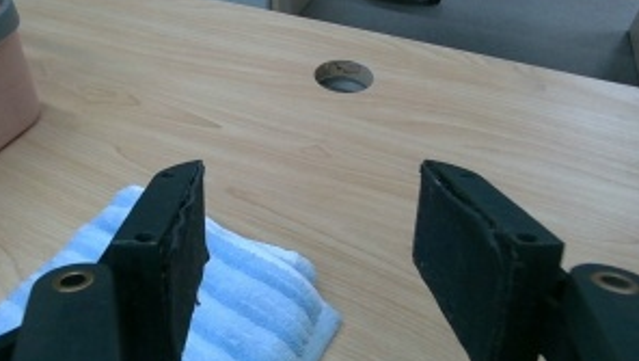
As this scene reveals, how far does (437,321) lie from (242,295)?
9.9cm

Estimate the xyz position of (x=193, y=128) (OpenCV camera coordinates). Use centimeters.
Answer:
(-9.3, -3.8, 33.6)

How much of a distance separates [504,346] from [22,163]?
323 millimetres

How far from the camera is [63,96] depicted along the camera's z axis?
354mm

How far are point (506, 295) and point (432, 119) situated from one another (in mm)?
299

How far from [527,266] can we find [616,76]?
5.616 feet

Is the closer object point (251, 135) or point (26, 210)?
point (26, 210)

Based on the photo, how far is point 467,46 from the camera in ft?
5.219

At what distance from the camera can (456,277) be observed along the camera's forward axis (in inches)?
3.38

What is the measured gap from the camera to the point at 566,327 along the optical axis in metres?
0.069

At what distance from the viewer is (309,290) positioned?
0.754ft

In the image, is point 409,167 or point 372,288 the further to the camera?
point 409,167

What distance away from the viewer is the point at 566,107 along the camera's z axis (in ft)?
1.261

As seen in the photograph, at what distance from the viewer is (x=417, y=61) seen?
0.419m

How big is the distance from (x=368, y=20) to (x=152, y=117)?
146.9 centimetres

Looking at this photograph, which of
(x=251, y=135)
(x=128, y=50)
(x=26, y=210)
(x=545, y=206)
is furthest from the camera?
(x=128, y=50)

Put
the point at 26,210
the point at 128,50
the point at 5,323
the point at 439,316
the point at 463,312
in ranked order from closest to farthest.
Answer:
the point at 463,312 → the point at 5,323 → the point at 439,316 → the point at 26,210 → the point at 128,50

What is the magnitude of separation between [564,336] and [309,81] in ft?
1.107

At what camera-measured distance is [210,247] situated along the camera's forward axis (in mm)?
240

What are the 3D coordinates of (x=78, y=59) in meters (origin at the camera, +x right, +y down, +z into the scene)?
(-0.213, -0.107, 0.391)

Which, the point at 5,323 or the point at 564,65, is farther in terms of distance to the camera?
the point at 564,65

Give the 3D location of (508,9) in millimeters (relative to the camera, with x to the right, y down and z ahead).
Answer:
(695, -634, 1795)

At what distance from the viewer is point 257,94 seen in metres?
0.371
